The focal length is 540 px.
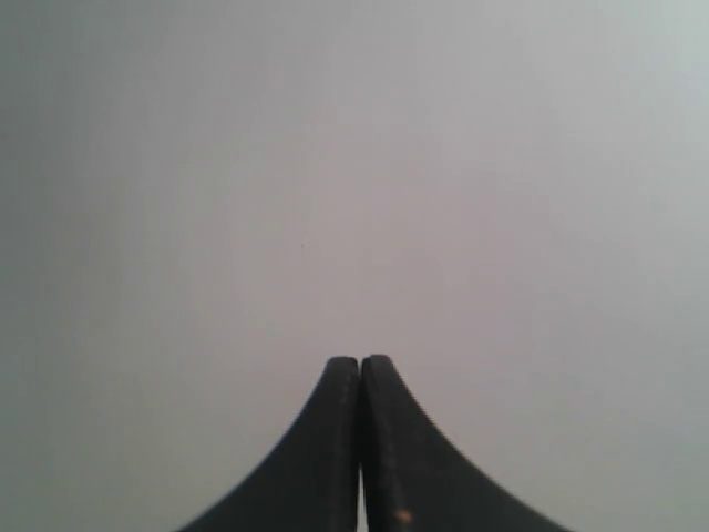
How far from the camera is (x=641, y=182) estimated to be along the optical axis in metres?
0.350

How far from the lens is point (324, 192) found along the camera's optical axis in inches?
13.62

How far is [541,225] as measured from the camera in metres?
0.351

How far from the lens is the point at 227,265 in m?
0.347

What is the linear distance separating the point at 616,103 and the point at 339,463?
1.122 feet

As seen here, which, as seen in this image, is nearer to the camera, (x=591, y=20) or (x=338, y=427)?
(x=338, y=427)

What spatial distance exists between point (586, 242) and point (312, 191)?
0.585 feet

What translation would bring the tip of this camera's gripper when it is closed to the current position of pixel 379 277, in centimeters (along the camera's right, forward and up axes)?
(1.6, 23.0, 1.2)

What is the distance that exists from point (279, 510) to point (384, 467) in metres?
0.018

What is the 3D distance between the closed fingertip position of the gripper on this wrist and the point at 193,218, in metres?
0.252

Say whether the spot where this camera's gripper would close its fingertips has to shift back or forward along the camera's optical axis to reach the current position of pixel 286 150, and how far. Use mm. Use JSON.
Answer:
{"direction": "forward", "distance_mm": 225}

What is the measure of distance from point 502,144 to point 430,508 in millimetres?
310

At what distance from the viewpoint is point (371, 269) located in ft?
1.144

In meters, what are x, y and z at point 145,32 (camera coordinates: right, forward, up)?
(-0.132, 0.352, 0.135)

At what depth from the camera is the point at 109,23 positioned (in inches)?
13.90

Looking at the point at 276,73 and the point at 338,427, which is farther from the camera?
the point at 276,73

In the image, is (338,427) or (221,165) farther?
(221,165)

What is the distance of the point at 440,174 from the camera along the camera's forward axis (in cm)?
34.8

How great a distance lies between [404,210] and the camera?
1.142 feet

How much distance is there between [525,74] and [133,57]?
24.9 centimetres

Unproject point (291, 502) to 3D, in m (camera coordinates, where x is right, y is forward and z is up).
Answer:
(-0.007, 0.066, -0.031)

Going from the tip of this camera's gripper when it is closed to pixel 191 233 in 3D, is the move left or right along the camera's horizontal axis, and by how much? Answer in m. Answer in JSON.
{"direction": "left", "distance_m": 0.104}

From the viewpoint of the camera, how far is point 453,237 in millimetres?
349

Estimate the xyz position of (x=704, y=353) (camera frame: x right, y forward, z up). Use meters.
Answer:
(0.223, 0.350, -0.069)

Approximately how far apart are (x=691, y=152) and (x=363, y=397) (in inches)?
13.45
